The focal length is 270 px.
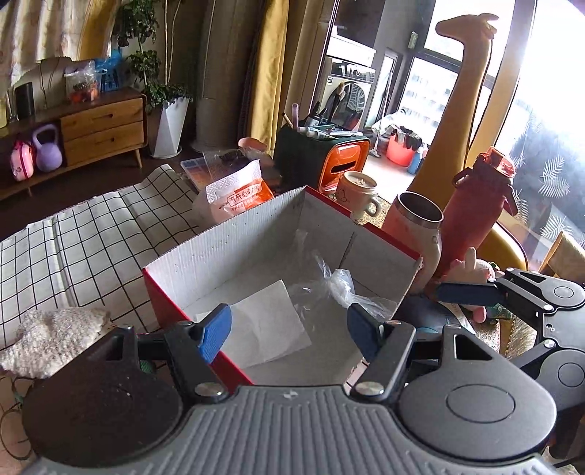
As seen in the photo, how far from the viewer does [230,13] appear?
3.579ft

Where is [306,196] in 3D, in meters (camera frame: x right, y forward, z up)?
(0.025, 0.410, 0.070)

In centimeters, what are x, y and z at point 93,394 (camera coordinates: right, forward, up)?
(-4.5, 4.3, -3.5)

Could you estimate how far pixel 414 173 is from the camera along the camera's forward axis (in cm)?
227.1

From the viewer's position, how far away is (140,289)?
330 millimetres

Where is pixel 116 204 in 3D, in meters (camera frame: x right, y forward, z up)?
(-0.335, 0.449, 0.075)

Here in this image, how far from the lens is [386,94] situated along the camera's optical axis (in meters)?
2.282

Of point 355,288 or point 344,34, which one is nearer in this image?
point 355,288

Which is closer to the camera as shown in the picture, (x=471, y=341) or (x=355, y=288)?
(x=471, y=341)

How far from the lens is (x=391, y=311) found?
10.05 inches

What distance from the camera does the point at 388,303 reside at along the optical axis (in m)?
0.270

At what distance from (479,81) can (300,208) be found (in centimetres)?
85.5

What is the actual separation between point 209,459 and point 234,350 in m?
0.278

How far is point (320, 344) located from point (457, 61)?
2.734 metres

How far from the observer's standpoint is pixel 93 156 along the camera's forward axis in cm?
115.0

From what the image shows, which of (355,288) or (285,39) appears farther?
(285,39)

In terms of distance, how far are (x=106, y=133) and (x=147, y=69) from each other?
43.6cm

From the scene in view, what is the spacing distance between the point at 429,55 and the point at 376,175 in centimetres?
143.2

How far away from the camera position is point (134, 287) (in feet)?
1.085

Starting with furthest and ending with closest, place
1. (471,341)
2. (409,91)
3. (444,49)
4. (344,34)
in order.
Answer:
(409,91), (444,49), (344,34), (471,341)

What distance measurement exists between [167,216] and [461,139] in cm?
96.9

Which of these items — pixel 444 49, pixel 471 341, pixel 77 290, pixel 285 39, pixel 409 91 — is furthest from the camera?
pixel 409 91

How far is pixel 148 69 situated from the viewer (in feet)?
3.848
